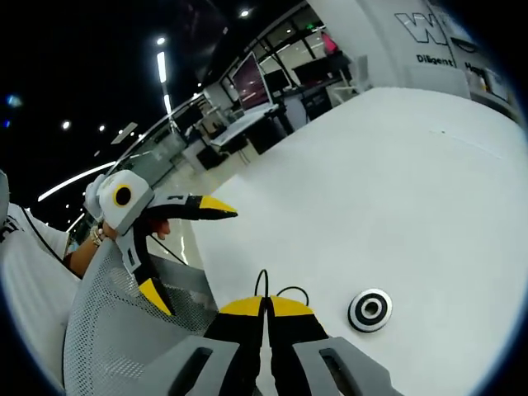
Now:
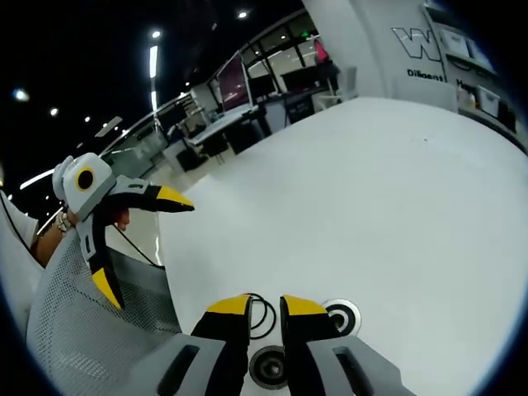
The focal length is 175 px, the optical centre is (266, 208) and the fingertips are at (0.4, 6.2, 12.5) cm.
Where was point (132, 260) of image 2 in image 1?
[171, 263]
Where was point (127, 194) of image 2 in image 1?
[167, 206]
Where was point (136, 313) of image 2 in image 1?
[182, 316]
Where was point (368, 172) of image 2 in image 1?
[393, 168]
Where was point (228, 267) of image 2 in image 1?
[271, 265]
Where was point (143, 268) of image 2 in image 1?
[185, 272]
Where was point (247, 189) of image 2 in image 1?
[280, 189]
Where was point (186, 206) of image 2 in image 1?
[230, 213]
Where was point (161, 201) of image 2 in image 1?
[203, 210]
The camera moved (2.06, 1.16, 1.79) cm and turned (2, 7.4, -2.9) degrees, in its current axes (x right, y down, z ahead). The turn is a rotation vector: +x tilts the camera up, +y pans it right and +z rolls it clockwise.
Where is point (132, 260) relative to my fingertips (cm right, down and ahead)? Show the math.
In image 1: (171, 263)
Lens distortion: too large to triangulate
Depth: about 23.2 cm
Right of the camera: about -23.8 cm
Down from the camera: about 9.1 cm
Offset = (right, down, depth) - fingertips = (-23.8, 9.1, 23.2) - (0.4, 6.2, 12.5) = (-24.2, 2.9, 10.7) cm
If I closed now, would that point be between the fingertips? no
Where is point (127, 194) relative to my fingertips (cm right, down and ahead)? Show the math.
In image 1: (167, 206)
Lens distortion: too large to triangulate
Depth: about 16.7 cm
Right of the camera: about -17.4 cm
Down from the camera: about -1.8 cm
Offset = (right, down, depth) - fingertips = (-17.4, -1.8, 16.7) - (0.4, 6.2, 12.5) = (-17.8, -8.0, 4.2) cm
If I closed now, would that point be between the fingertips? no
